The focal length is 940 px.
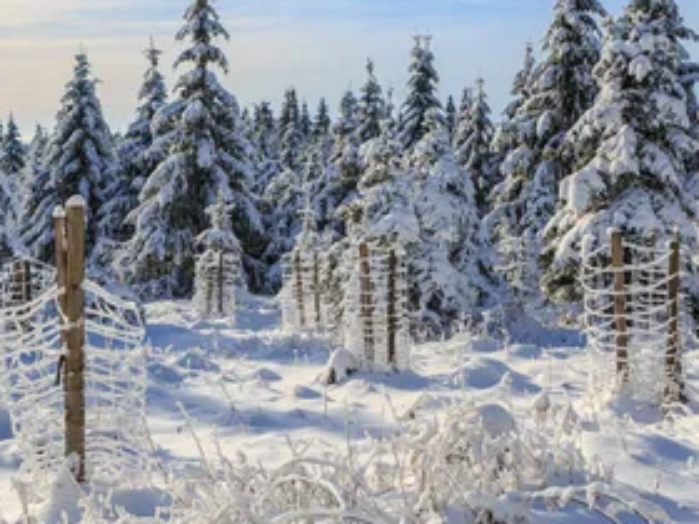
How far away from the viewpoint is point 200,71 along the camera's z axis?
31756 mm

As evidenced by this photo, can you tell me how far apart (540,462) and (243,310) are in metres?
25.9

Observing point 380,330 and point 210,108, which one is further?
point 210,108

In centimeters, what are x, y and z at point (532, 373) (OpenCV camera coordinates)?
(285, 171, 1453)

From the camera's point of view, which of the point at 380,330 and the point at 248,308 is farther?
the point at 248,308

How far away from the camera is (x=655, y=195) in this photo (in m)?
18.1

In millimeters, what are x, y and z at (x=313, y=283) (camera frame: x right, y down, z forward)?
(-994, 571, 26727)

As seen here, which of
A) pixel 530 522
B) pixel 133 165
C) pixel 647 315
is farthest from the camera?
pixel 133 165

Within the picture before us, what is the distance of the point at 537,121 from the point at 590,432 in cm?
1864

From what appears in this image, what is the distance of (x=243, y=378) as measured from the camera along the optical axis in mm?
15542

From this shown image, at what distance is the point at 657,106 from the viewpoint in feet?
58.9

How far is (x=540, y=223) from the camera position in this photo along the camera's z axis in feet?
83.8

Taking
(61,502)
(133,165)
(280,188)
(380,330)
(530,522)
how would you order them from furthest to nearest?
1. (280,188)
2. (133,165)
3. (380,330)
4. (61,502)
5. (530,522)

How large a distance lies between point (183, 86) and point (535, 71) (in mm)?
12959

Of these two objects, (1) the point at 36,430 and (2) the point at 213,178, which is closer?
(1) the point at 36,430

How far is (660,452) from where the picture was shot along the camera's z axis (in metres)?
6.43

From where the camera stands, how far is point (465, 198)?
2535 cm

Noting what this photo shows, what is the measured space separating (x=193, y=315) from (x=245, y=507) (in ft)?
74.8

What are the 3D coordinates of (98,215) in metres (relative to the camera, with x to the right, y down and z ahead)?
(-9.86, -1.88, 37.82)

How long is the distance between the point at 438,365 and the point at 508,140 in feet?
37.2

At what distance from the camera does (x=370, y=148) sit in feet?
75.0

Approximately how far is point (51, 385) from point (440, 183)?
55.5 feet

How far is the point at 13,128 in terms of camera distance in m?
57.9
